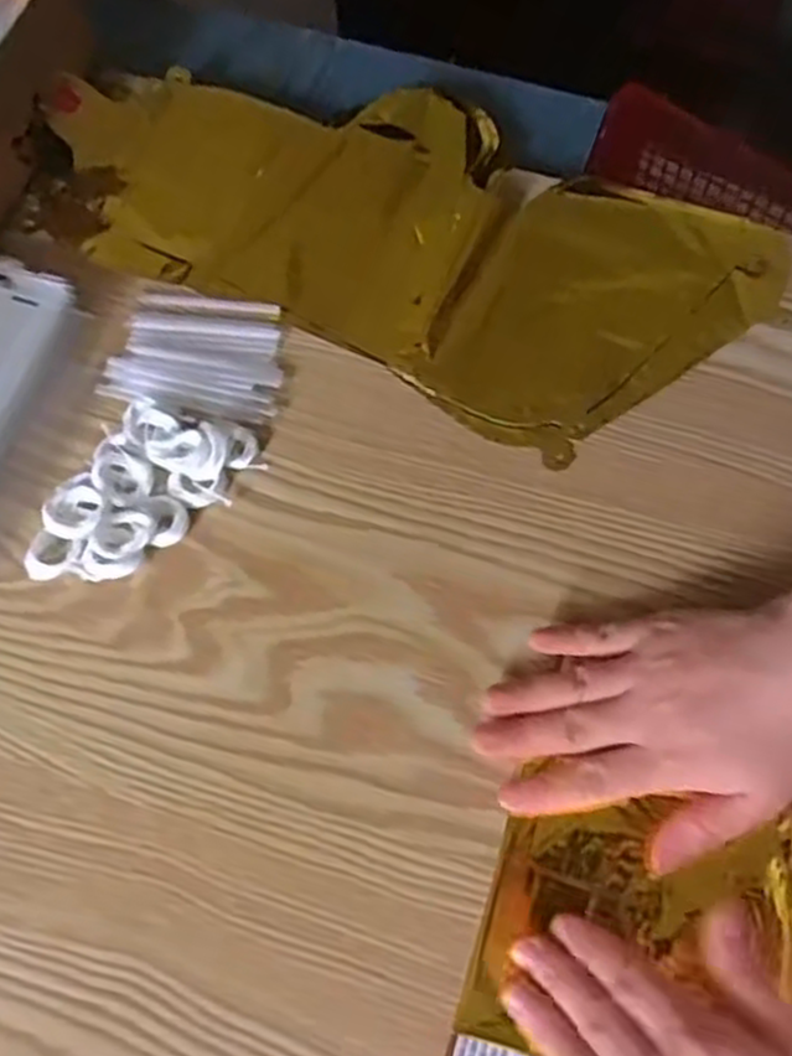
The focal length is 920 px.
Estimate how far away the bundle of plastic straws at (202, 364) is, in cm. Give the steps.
Edges: (107, 358), (283, 393)
Real span ≈ 9.7 cm
Span in the image = sqrt((283 - 107)^2 + (393 - 358)^2) = 179 px
Distance from the camera = focal length * real span / span in the image = 920 * 9.7 / 179 = 49.9 cm
